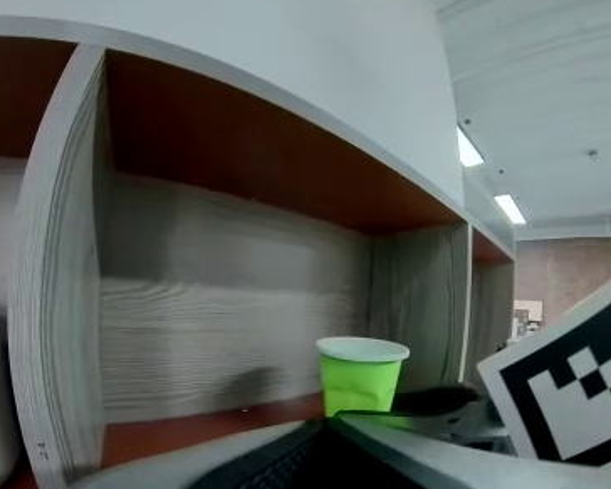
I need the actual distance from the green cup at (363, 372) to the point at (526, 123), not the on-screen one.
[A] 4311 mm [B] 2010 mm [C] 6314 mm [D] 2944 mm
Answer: [D] 2944 mm
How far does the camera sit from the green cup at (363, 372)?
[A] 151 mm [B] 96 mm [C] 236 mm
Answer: [A] 151 mm
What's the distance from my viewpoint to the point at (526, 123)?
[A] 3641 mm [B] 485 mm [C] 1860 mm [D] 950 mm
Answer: [C] 1860 mm
